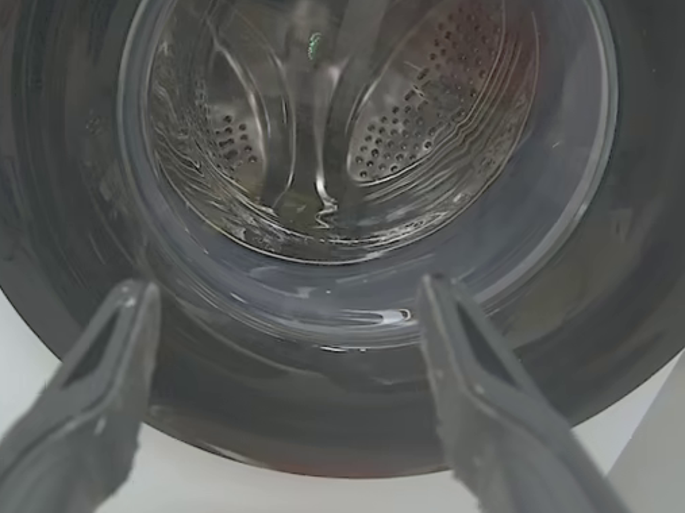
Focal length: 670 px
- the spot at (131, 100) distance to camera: 41.8 cm
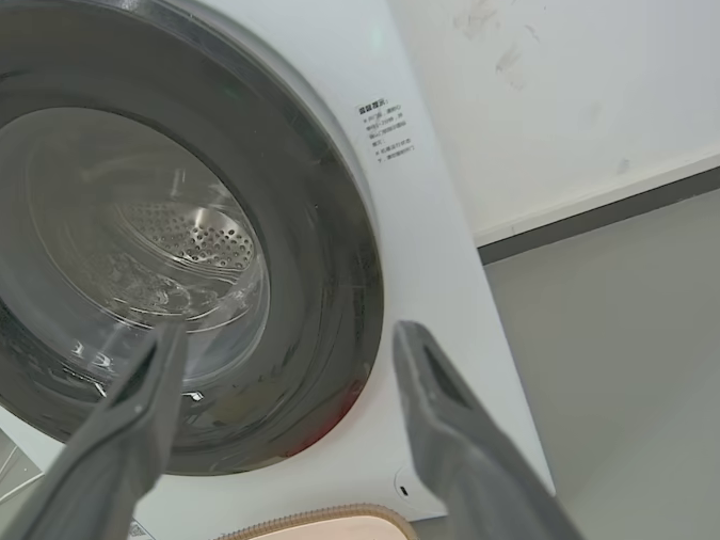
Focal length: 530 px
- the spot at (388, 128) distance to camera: 42.5 cm
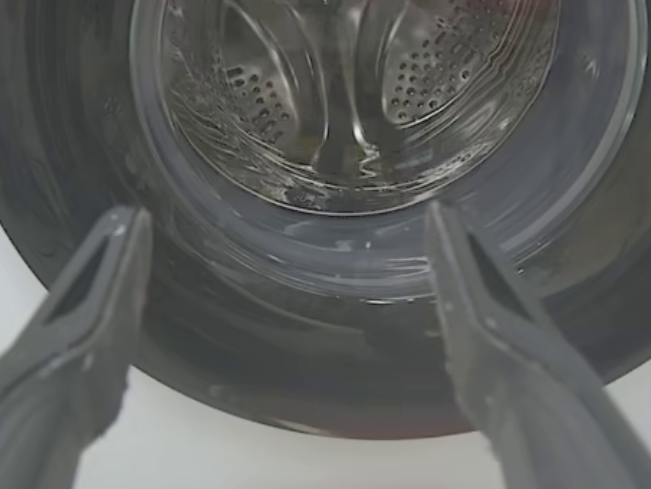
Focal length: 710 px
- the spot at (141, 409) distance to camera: 56.1 cm
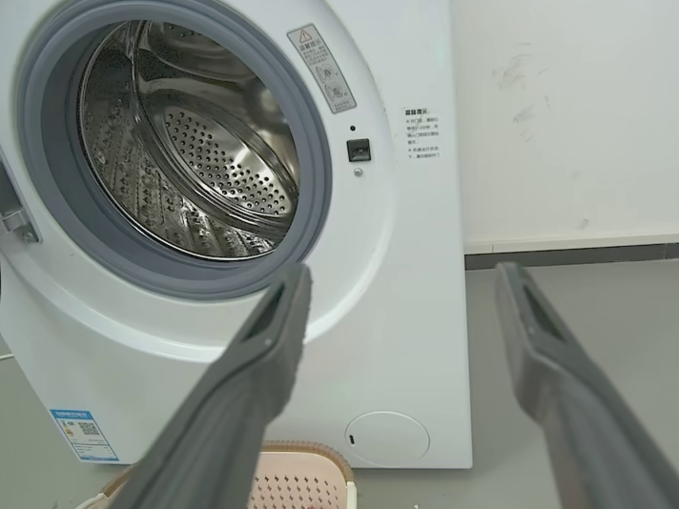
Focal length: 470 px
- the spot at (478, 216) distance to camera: 109.2 cm
